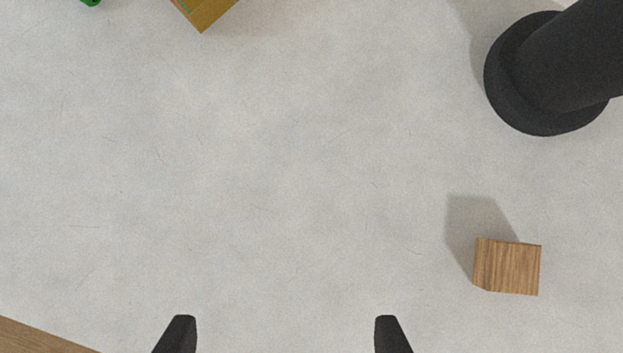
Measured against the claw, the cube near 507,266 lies right.
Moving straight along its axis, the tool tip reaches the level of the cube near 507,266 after 8.0 in.
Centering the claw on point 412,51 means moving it 3.4 in to the right and 0.2 in up.
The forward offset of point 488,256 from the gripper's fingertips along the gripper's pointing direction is 8.3 in.
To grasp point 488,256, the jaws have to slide right.
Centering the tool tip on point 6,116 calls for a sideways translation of 8.4 in to the left.
